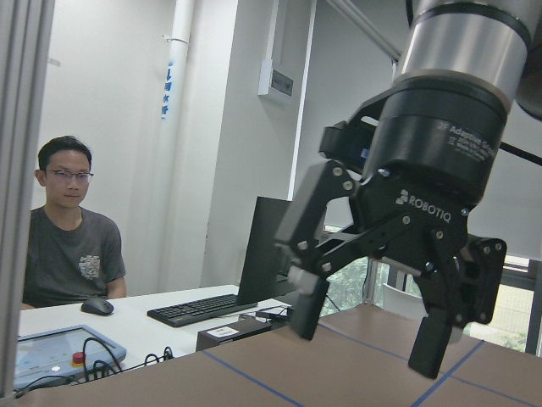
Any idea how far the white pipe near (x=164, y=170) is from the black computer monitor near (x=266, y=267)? 1.708 meters.
